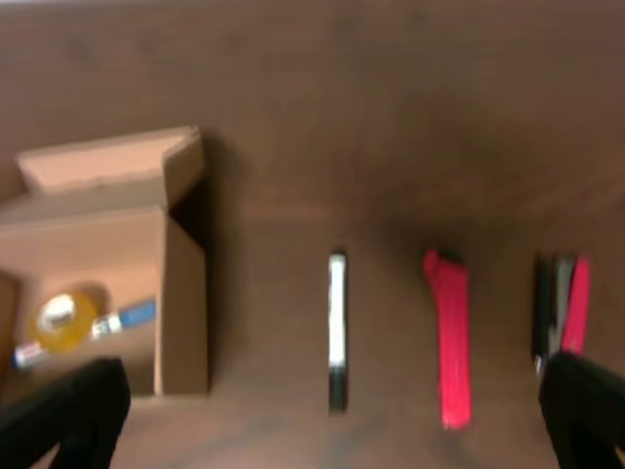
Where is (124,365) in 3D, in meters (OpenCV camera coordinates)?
(-0.168, 0.117, 0.381)

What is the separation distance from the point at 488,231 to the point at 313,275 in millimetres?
174

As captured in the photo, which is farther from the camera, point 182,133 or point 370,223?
point 182,133

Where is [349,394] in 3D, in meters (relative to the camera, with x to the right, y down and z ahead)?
(0.032, 0.135, 0.357)

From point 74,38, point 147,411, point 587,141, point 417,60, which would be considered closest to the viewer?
point 147,411

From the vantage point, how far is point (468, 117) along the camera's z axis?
17.77 inches

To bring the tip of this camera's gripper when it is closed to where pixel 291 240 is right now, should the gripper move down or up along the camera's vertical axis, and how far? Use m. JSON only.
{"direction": "up", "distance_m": 0.029}

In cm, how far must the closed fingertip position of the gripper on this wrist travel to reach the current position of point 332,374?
28.1

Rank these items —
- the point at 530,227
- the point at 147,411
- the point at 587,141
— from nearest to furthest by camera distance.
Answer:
the point at 147,411 < the point at 530,227 < the point at 587,141

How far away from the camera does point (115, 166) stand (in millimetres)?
453

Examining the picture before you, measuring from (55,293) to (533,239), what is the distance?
46.1 centimetres

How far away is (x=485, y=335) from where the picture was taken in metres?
0.364

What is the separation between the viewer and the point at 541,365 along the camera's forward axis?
0.347 metres

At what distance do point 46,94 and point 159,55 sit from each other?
0.471 feet

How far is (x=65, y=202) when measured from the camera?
0.403 metres

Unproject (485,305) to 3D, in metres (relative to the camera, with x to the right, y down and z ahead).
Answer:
(0.155, 0.064, 0.374)

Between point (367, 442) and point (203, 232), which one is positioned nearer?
point (367, 442)

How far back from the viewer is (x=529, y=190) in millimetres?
412

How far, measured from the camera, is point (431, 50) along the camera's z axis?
49.1 cm

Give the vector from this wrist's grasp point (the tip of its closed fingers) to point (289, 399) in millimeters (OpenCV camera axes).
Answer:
(-22, 106, 265)

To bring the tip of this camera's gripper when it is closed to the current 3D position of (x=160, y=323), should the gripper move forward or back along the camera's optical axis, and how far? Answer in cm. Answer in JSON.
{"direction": "forward", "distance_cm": 19.8}

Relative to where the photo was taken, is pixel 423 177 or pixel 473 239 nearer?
pixel 473 239

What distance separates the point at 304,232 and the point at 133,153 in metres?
0.198

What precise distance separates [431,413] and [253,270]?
0.663 ft

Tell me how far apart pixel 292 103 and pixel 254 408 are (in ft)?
1.051

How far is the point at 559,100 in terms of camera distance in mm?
449

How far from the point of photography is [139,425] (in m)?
0.364
